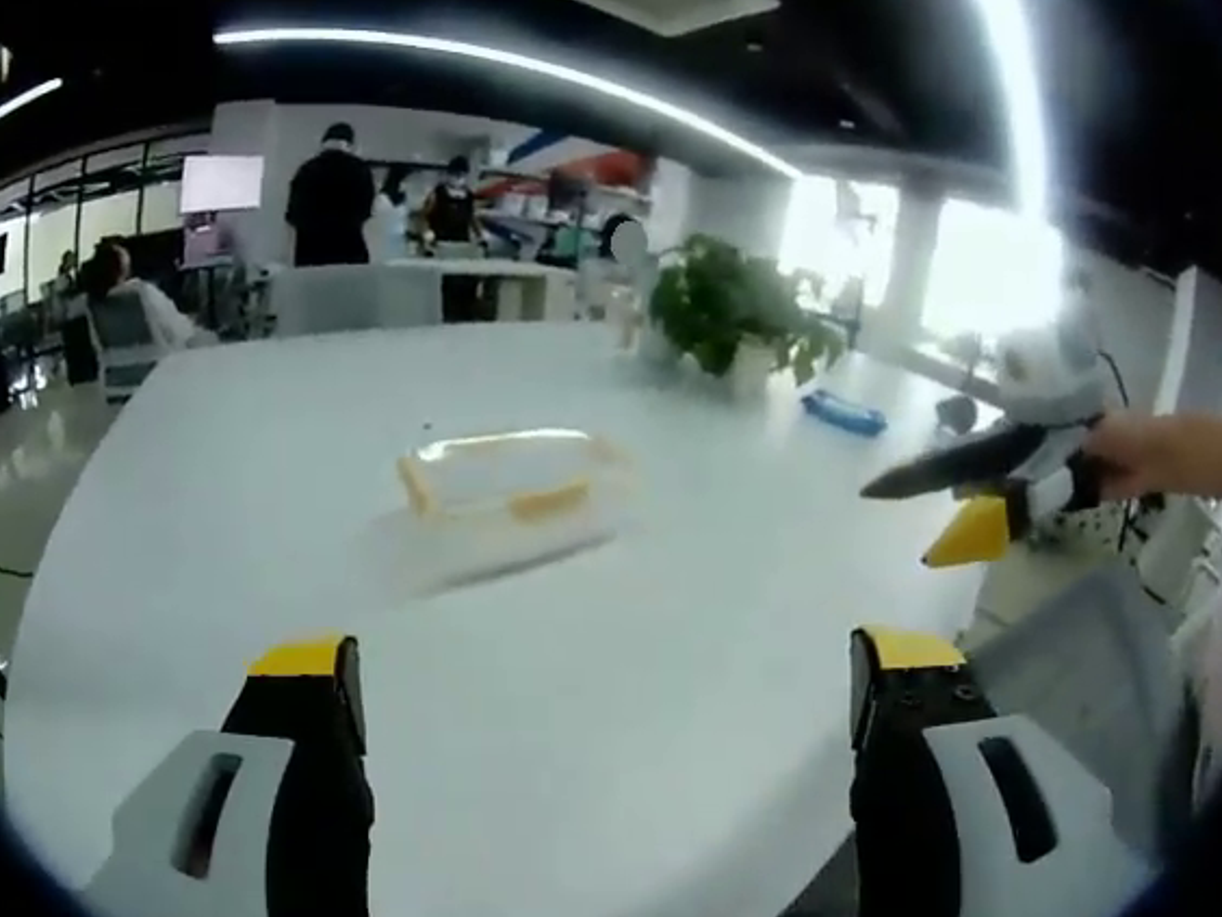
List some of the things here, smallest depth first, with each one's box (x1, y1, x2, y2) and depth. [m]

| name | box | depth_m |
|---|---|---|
| green potted plant | [648, 234, 845, 386] | 0.772 |
| blue plastic object | [802, 390, 888, 438] | 0.827 |
| white desk | [386, 258, 576, 321] | 3.518 |

